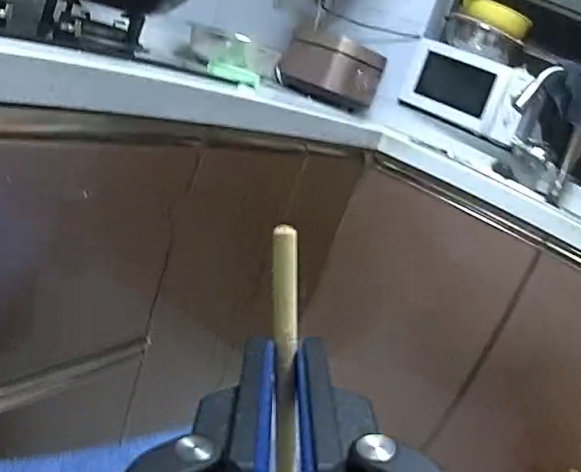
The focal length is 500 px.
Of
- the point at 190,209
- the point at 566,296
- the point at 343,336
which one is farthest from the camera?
the point at 343,336

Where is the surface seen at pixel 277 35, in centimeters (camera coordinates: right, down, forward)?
(-4.1, -66.3, 155.2)

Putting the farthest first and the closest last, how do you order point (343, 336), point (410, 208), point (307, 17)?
point (307, 17)
point (343, 336)
point (410, 208)

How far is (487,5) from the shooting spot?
4.768ft

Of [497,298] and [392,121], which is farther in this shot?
[392,121]

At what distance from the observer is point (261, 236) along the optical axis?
0.887 meters

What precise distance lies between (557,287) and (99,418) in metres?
0.924

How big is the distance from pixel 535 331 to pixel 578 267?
0.170 metres

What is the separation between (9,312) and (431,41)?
152.2 centimetres

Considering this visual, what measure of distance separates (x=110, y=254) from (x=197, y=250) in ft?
0.579

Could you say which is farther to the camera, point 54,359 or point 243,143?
point 243,143

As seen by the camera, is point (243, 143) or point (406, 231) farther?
point (406, 231)

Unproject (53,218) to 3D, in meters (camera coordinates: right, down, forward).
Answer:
(-0.244, -0.016, 0.471)

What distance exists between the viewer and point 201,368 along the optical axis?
0.924 meters

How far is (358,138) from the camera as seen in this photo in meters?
1.014

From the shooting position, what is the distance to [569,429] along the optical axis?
0.959m

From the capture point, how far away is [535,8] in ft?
4.931

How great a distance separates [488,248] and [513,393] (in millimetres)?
347

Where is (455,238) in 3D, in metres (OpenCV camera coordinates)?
(0.367, 0.007, 1.067)

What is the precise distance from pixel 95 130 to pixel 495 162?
1293mm

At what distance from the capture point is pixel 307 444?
0.088 metres

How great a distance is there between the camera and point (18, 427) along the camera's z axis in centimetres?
54.1

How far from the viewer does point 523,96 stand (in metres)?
1.194
